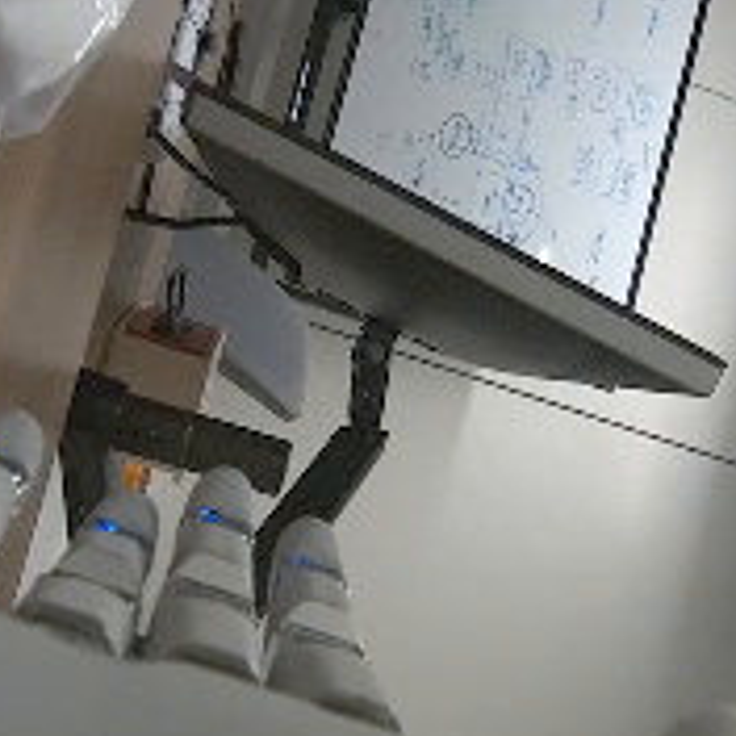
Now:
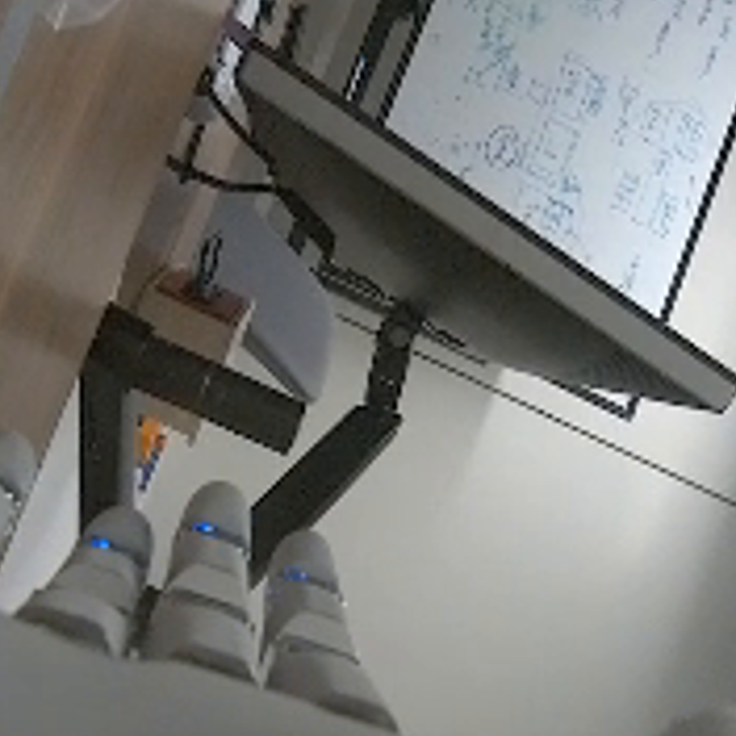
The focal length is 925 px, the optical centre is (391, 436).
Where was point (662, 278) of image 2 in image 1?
[629, 245]
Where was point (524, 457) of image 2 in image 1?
[511, 437]
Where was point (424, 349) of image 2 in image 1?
[403, 349]
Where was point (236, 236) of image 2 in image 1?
[200, 265]
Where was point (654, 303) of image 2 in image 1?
[623, 275]
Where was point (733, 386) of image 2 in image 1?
[713, 368]
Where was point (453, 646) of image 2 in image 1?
[460, 636]
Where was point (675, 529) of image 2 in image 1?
[666, 490]
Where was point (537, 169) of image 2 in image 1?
[492, 152]
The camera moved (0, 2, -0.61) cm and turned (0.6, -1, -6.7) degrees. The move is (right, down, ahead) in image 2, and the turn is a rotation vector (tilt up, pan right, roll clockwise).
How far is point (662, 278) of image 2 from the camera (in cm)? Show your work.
Same point in image 1: (629, 245)
Lens distortion: small, but non-square pixels can throw off triangulation
Estimated depth ~ 212.1 cm
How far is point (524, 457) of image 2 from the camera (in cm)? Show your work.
Same point in image 1: (511, 437)
Lens distortion: small
Without the rotation = (511, 437) rotated by (-0.6, 1, 6.7) degrees = (526, 462)
Disparity in y = 462 - 457 = 5 px, too small to triangulate
Estimated depth ~ 234.5 cm
